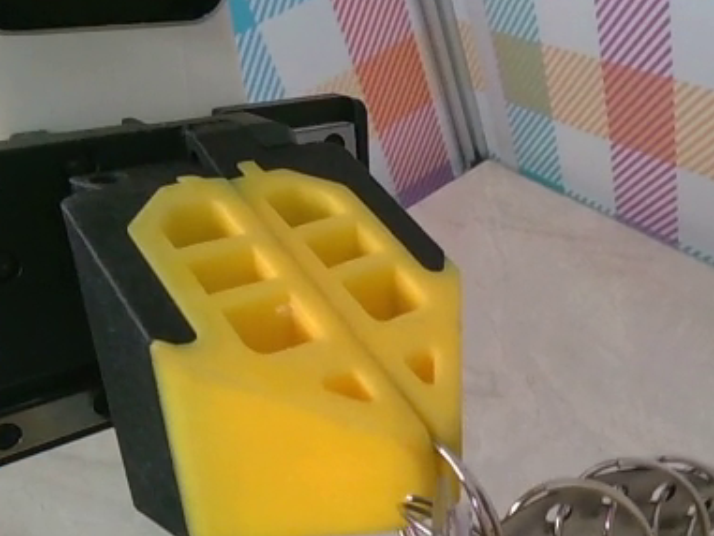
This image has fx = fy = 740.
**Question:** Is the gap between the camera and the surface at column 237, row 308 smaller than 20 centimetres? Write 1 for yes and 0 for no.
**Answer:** 1

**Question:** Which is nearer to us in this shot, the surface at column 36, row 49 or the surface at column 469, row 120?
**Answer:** The surface at column 36, row 49

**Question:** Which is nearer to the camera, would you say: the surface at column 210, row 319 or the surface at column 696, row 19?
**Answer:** The surface at column 210, row 319

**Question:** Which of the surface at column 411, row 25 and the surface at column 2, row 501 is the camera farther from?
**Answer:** The surface at column 411, row 25

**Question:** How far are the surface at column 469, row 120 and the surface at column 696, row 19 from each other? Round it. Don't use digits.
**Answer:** Forty-one centimetres

